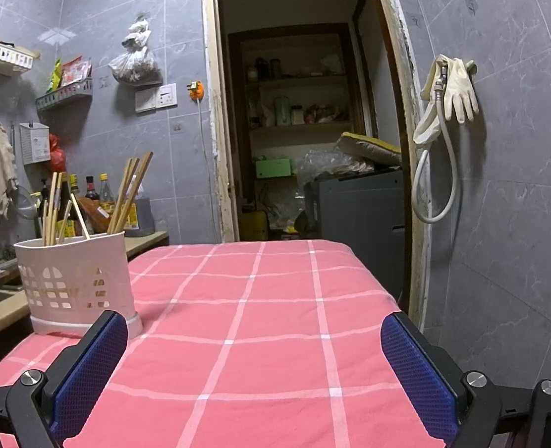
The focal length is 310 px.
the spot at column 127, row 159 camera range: 1052mm
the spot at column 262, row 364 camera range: 269mm
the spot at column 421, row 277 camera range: 1074mm
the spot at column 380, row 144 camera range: 1386mm
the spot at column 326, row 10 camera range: 1897mm
